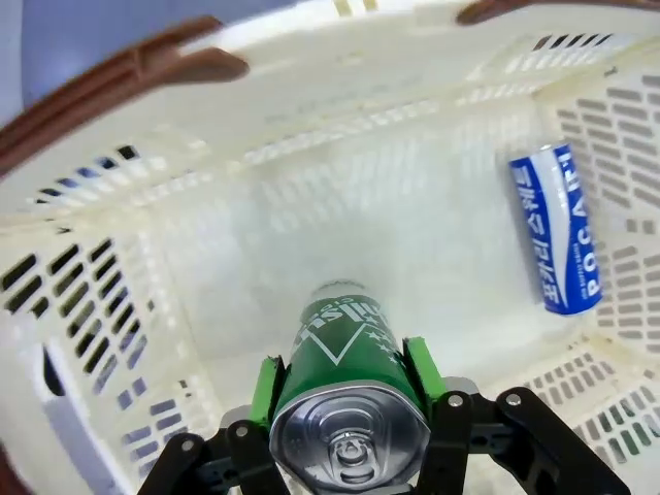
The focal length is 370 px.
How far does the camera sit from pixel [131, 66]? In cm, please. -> Approx. 7.6 centimeters.
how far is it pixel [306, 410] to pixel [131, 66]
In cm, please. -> Approx. 10.9 centimeters.
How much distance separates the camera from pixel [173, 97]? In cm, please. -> Approx. 9.6 centimeters.
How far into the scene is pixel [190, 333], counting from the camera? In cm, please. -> Approx. 28.4 centimeters.
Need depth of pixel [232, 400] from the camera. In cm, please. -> Approx. 29.6 centimeters.
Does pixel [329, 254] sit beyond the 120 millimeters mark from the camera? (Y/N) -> Y.
